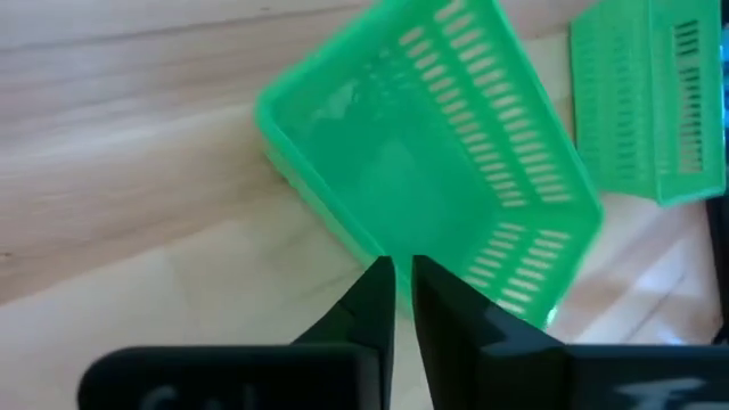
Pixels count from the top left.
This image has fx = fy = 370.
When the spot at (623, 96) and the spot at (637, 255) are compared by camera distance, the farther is the spot at (637, 255).
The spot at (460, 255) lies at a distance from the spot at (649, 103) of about 6 in.
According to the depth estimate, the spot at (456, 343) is 3 in from the camera.
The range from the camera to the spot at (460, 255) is 8 in.
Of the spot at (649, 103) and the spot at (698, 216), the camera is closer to the spot at (649, 103).
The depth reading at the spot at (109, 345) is 5 in.
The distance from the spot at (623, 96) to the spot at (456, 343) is 10 in.
